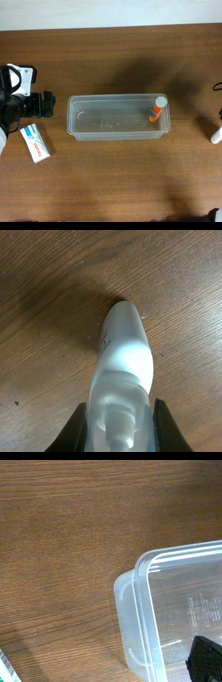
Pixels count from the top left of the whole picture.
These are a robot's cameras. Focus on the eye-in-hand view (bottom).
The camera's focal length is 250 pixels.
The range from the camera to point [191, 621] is 31.7 centimeters.
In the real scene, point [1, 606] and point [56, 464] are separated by 18.1 centimeters, point to point.
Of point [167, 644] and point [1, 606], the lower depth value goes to point [1, 606].
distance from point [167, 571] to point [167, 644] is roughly 8.7 centimeters
